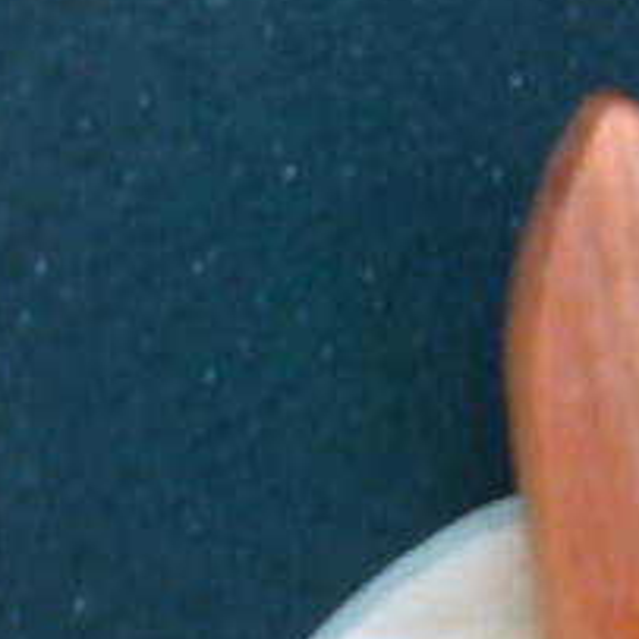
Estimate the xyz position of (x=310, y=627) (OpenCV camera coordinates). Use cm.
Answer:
(-0.1, 2.0, 7.6)

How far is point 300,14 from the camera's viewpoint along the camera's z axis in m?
0.08

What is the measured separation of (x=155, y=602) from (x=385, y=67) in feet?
0.14

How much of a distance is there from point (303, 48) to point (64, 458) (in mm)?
36

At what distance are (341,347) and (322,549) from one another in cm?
1.3

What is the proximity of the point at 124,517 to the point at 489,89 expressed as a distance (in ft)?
0.15

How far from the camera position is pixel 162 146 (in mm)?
76

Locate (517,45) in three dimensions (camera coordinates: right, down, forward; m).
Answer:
(0.019, -0.018, 0.075)

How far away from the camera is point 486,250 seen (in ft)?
0.25

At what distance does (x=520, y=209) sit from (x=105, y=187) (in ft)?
0.13

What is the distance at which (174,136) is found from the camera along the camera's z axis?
0.08m

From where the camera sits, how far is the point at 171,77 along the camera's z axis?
7.6cm

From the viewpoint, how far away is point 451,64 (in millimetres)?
75

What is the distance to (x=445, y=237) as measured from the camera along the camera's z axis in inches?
2.96

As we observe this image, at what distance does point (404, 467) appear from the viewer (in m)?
0.08

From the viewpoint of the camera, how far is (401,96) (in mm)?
75

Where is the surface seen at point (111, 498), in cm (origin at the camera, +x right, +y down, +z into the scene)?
(-2.1, 1.2, 7.7)
